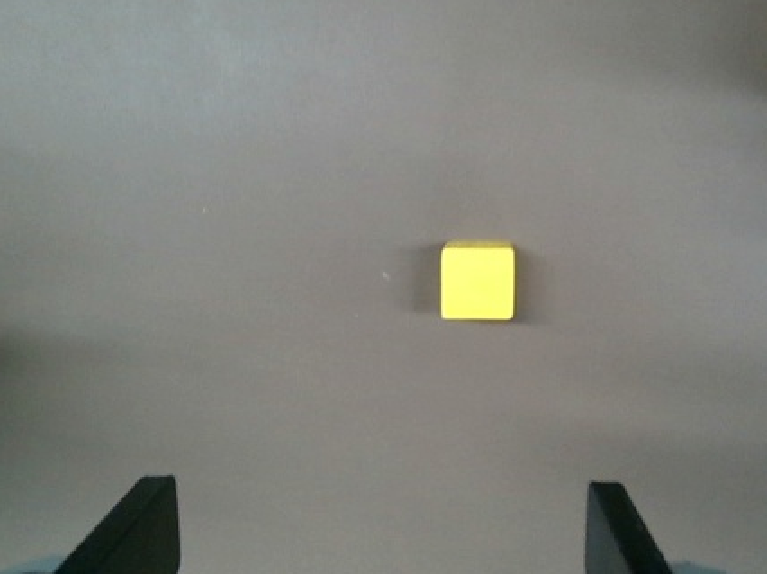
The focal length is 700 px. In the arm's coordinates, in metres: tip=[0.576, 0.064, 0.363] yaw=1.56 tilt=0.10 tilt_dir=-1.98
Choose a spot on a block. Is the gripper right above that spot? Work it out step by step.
Block: at (476, 283)
Going straight down, the gripper lands at: (456, 295)
Error right in the picture ~ 0.013 m
Error up in the picture ~ 0.008 m
Picture right, in the arm's axes = (cos(yaw), sin(yaw)) = (cos(1.56), sin(1.56)) = (0.011, 1.000)
Picture up, in the arm's axes = (-sin(yaw), cos(yaw)) = (-1.000, 0.011)
Move = error right * picture right + error up * picture up = 0.013 * (0.011, 1.000) + 0.008 * (-1.000, 0.011) = (-0.008, 0.013) m
New position = tip + move = (0.576, 0.064) + (-0.008, 0.013) = (0.568, 0.077) m
Length of the move = sqrt((-0.008)**2 + 0.013**2) = 0.015 m
Lined up (within 0.02 m)? 0.015 < 0.02, so yes
